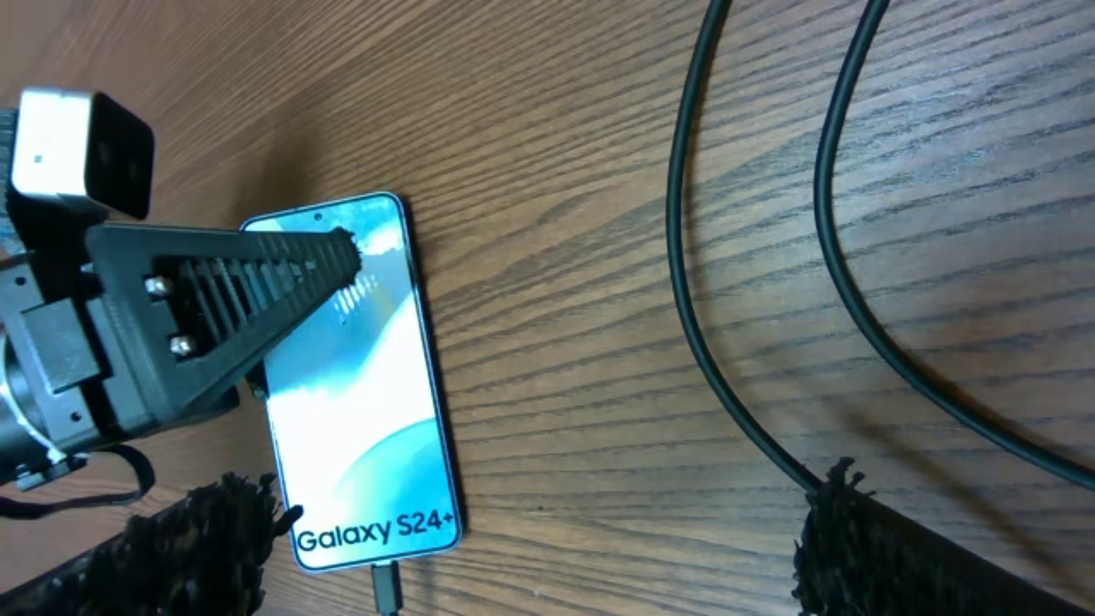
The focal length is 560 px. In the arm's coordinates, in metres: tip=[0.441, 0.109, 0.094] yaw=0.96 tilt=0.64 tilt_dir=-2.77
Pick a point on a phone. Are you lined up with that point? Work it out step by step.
Phone: at (355, 409)
Spot straight below the gripper: (707, 388)
Offset right in the picture ≈ -0.151 m
Offset up in the picture ≈ -0.027 m
Picture right, in the arm's axes = (cos(yaw), sin(yaw)) = (cos(0.96), sin(0.96)) = (0.574, 0.819)
Picture up, in the arm's axes = (-sin(yaw), cos(yaw)) = (-0.819, 0.574)
Move = offset right × picture right + offset up × picture up = -0.151 × (0.574, 0.819) + (-0.027) × (-0.819, 0.574) = (-0.065, -0.139) m
Target = tip + move = (0.441, 0.109) + (-0.065, -0.139) = (0.376, -0.030) m
Distance to move = √((-0.065)² + (-0.139)²) = 0.153 m
Lined up (within 0.02 m)? 0.153 ≥ 0.02, so no
